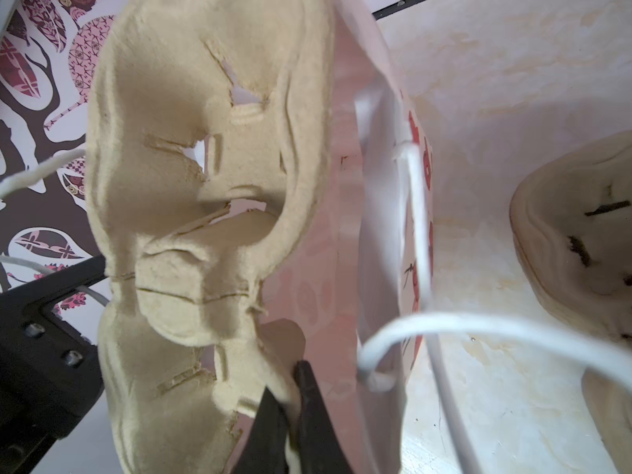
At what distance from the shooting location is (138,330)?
10.7cm

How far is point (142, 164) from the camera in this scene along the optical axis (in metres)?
0.108

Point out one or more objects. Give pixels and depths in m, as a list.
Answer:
- tan moulded-pulp two-cup carrier (189, 205): 0.125 m

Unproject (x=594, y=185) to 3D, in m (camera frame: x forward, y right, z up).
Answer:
(0.186, 0.177, 0.031)

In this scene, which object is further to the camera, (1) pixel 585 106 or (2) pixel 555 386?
(1) pixel 585 106

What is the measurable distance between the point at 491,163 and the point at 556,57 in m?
0.131

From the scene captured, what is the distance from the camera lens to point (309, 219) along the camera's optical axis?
2.99 inches

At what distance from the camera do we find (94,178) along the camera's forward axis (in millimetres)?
96

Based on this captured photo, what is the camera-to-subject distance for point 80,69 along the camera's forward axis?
367 mm

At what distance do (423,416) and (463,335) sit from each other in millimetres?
93

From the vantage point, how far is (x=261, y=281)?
0.281 feet

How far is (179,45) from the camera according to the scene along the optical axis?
0.097m

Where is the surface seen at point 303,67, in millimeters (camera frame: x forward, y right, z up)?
(71, -4, 43)

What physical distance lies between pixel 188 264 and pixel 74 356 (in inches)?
3.81

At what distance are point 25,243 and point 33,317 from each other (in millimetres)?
380

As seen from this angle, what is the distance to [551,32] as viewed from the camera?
1.112 ft

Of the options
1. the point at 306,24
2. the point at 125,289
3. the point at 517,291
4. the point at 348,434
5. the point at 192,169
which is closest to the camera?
the point at 306,24

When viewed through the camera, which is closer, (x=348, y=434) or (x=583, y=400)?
(x=348, y=434)
